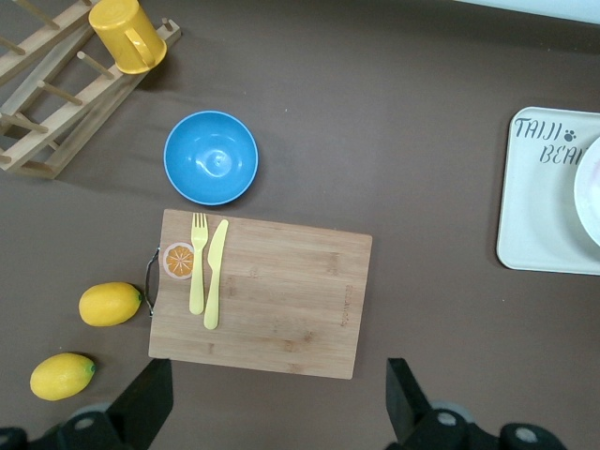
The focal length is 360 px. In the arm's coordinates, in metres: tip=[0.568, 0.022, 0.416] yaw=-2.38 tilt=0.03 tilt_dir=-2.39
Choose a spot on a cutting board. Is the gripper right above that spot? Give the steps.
Cutting board: pixel (294, 278)
Going straight down, the gripper lands at: (288, 245)
Error right in the image ≈ 0.008 m
Error up in the image ≈ -0.053 m
Image right, in the arm's axes = (cos(yaw), sin(yaw)) = (cos(-2.38), sin(-2.38)) = (-0.724, -0.690)
Image up, in the arm's axes = (-sin(yaw), cos(yaw)) = (0.690, -0.724)
Move = error right × image right + error up × image up = 0.008 × (-0.724, -0.690) + (-0.053) × (0.690, -0.724) = (-0.042, 0.033) m
Goal = tip + move = (0.568, 0.022) + (-0.042, 0.033) = (0.526, 0.055) m
Distance to move = √((-0.042)² + 0.033²) = 0.053 m
Lined up (within 0.02 m)? 0.053 ≥ 0.02, so no
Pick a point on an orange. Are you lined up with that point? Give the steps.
Orange: pixel (178, 257)
Going straight down, the gripper lands at: (288, 245)
Error right in the image ≈ -0.172 m
Error up in the image ≈ -0.013 m
Image right, in the arm's axes = (cos(yaw), sin(yaw)) = (cos(-2.38), sin(-2.38)) = (-0.724, -0.690)
Image up, in the arm's axes = (-sin(yaw), cos(yaw)) = (0.690, -0.724)
Move = error right × image right + error up × image up = -0.172 × (-0.724, -0.690) + (-0.013) × (0.690, -0.724) = (0.116, 0.128) m
Goal = tip + move = (0.568, 0.022) + (0.116, 0.128) = (0.684, 0.150) m
Distance to move = √(0.116² + 0.128²) = 0.173 m
Lined up (within 0.02 m)? 0.173 ≥ 0.02, so no
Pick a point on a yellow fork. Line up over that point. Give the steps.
Yellow fork: pixel (199, 222)
Going straight down, the gripper lands at: (288, 245)
Error right in the image ≈ -0.137 m
Error up in the image ≈ 0.041 m
Image right, in the arm's axes = (cos(yaw), sin(yaw)) = (cos(-2.38), sin(-2.38)) = (-0.724, -0.690)
Image up, in the arm's axes = (-sin(yaw), cos(yaw)) = (0.690, -0.724)
Move = error right × image right + error up × image up = -0.137 × (-0.724, -0.690) + 0.041 × (0.690, -0.724) = (0.127, 0.065) m
Goal = tip + move = (0.568, 0.022) + (0.127, 0.065) = (0.695, 0.087) m
Distance to move = √(0.127² + 0.065²) = 0.143 m
Already lined up (within 0.02 m)? 0.143 ≥ 0.02, so no
